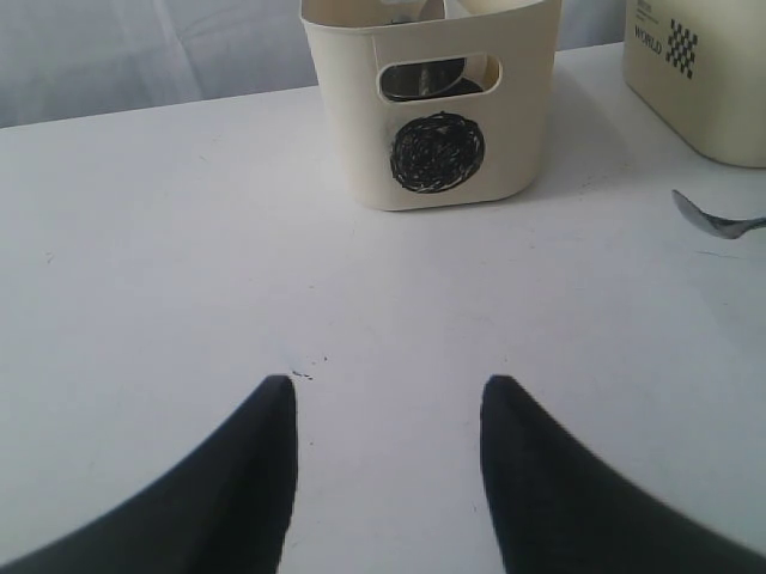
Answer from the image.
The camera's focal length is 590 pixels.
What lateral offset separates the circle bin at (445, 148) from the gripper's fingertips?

4.3 centimeters to the right

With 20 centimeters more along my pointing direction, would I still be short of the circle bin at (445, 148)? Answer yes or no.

Yes

